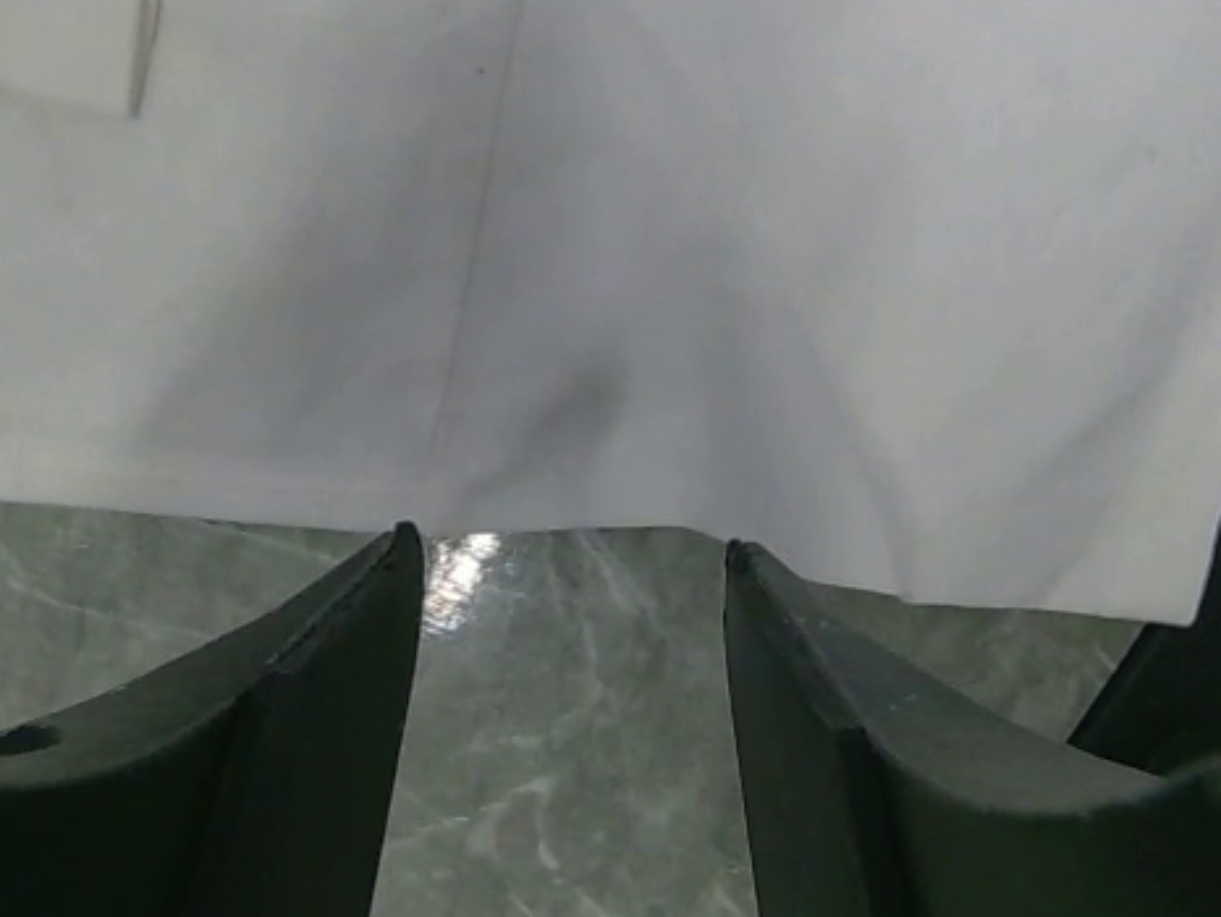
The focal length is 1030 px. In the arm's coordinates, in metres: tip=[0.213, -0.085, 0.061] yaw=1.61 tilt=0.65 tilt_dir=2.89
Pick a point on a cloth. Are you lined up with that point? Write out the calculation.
Cloth: at (829, 184)
Spot straight below the gripper: (525, 457)
Offset right in the image ≈ 0.060 m
Offset up in the image ≈ 0.052 m
Image right, in the arm's axes = (cos(yaw), sin(yaw)) = (cos(1.61), sin(1.61)) = (-0.039, 0.999)
Image up, in the arm's axes = (-sin(yaw), cos(yaw)) = (-0.999, -0.039)
Move = offset right · image right + offset up · image up = 0.060 · (-0.039, 0.999) + 0.052 · (-0.999, -0.039) = (-0.054, 0.058) m
Goal = tip + move = (0.213, -0.085) + (-0.054, 0.058) = (0.159, -0.027) m
Distance to move = √((-0.054)² + 0.058²) = 0.079 m
Lined up (within 0.02 m)? 0.079 ≥ 0.02, so no
